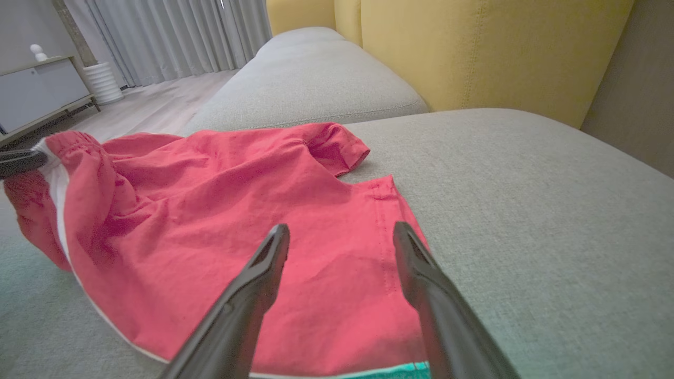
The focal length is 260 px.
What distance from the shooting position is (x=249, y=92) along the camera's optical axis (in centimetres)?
61.8

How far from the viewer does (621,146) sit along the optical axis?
476mm

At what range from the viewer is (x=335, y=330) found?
12.9 cm

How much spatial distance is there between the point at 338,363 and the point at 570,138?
1.145ft

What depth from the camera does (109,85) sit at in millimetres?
2473

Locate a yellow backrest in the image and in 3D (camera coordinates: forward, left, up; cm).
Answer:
(474, 48), at (44.2, -23.8, 28.3)

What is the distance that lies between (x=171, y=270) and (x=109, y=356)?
52 mm

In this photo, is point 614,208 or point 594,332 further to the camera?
point 614,208

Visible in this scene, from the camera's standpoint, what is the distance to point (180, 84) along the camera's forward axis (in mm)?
2831

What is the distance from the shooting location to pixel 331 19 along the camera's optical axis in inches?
87.60

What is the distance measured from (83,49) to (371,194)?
3.61 metres

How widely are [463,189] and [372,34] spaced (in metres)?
1.11

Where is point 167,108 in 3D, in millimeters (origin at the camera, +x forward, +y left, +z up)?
(2080, 1382, 835)

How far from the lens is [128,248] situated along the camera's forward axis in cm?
16.2

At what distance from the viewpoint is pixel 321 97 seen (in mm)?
551

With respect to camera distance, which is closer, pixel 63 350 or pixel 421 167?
pixel 63 350

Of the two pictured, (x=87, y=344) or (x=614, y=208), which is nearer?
(x=87, y=344)

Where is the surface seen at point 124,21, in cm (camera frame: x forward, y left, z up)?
(273.2, 235.7, 209.2)
